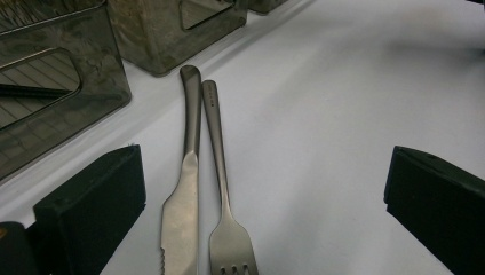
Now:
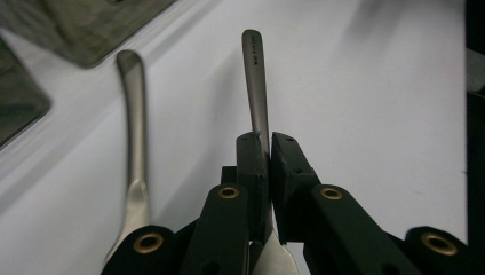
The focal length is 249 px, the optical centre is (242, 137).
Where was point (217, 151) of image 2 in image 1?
[256, 139]
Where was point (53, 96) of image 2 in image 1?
[132, 93]
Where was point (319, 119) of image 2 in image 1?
[344, 123]
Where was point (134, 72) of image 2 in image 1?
[193, 80]
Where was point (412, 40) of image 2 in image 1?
[430, 69]
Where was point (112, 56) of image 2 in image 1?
[178, 69]
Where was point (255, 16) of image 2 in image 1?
[289, 47]
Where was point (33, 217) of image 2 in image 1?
hidden
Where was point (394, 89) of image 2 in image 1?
[413, 105]
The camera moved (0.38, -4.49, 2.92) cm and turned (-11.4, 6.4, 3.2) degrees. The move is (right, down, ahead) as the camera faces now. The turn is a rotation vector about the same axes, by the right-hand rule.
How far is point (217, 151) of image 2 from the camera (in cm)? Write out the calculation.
Match in image 1: (256, 139)
Lens distortion: small
Without the rotation = (256, 139) rotated by (11.4, -6.4, -3.2) degrees = (227, 89)
Disparity in y = 89 - 151 = -62 px
Pixels from centre = 89 - 137 = -48 px
Depth = (focal length * move down - pixels from centre * move ahead) / disparity = (249 * (-4.49) - (-48) * 2.92) / (-62) = (-1118.01 - (-140.16)) / (-62) = -977.85 / (-62) = 15.8 cm
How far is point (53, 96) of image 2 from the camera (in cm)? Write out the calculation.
Match in image 1: (132, 93)
Lens distortion: small
Without the rotation = (132, 93) rotated by (11.4, -6.4, -3.2) degrees = (85, 43)
Disparity in y = 43 - 96 = -53 px
Pixels from centre = 43 - 137 = -94 px
Depth = (focal length * move down - pixels from centre * move ahead) / disparity = (249 * (-4.49) - (-94) * 2.92) / (-53) = (-1118.01 - (-274.48)) / (-53) = -843.53 / (-53) = 15.9 cm
